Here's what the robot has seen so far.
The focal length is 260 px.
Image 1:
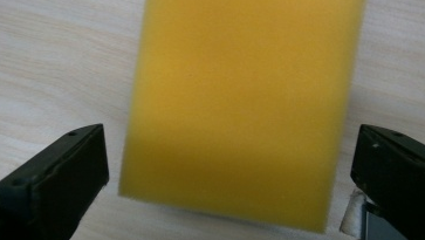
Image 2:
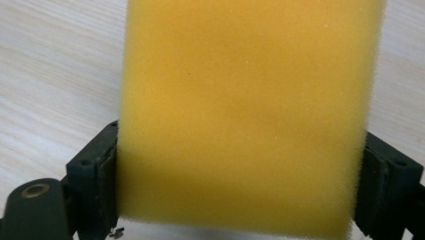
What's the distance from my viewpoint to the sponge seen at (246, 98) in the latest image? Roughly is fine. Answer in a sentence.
It's 7 cm away.
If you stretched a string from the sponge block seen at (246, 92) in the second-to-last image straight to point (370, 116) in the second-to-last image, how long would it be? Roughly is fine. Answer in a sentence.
I'd say 7 cm.
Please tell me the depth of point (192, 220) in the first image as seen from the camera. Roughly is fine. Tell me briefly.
12 cm.
